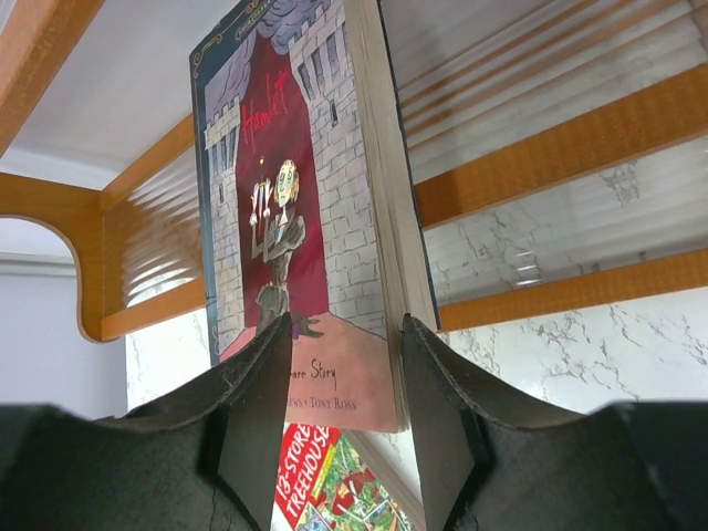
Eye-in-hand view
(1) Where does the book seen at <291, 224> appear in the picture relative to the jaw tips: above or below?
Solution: The book seen at <291, 224> appears above the jaw tips in the picture.
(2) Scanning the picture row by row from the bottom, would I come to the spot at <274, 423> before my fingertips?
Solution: Yes.
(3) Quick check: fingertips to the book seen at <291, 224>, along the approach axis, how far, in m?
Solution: The book seen at <291, 224>: 0.062 meters.
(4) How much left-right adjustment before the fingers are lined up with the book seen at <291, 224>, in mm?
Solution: Approximately 25 millimeters left.
